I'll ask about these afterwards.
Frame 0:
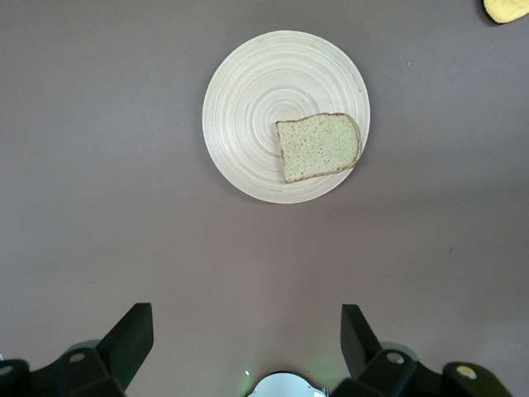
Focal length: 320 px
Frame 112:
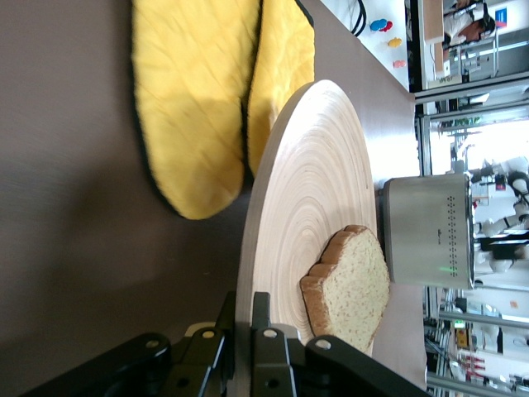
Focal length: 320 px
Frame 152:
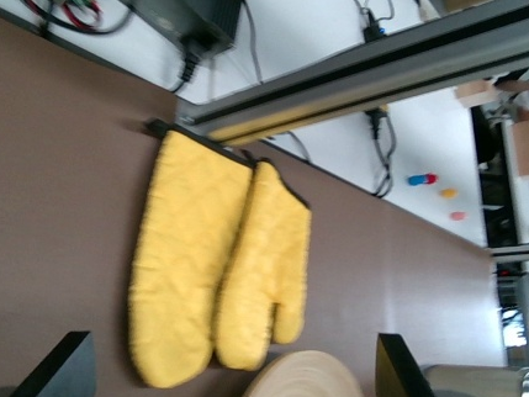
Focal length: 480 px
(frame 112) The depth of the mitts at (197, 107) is 22.0 cm.
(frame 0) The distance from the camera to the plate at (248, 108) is 59.8 cm.
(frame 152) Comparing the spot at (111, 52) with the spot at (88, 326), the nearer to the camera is the spot at (88, 326).
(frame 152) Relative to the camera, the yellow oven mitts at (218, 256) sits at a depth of 48.2 cm.
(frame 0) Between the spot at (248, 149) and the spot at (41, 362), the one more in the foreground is the spot at (248, 149).
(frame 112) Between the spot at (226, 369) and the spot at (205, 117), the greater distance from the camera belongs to the spot at (205, 117).
